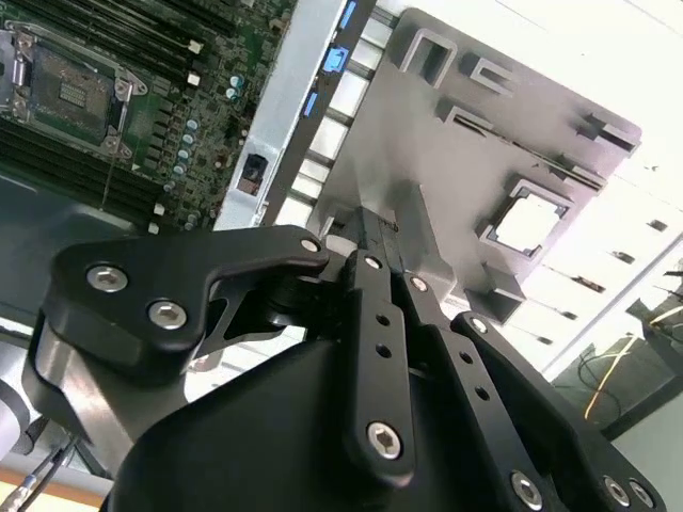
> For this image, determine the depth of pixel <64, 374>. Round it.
0.07 m
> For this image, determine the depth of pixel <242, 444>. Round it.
0.06 m
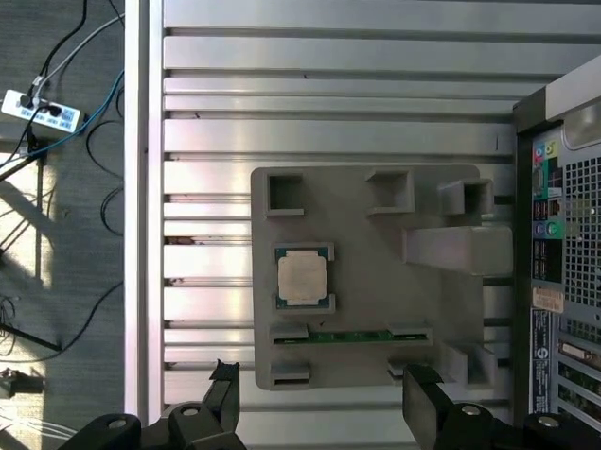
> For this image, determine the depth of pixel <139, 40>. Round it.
0.35 m
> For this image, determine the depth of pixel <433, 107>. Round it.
0.36 m
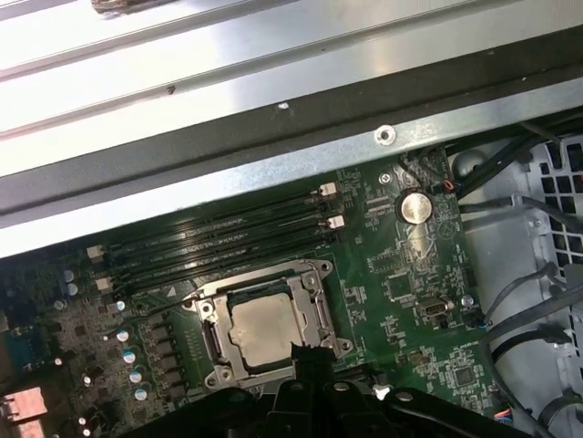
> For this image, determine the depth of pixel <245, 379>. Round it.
0.24 m
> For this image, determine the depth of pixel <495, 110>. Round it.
0.09 m
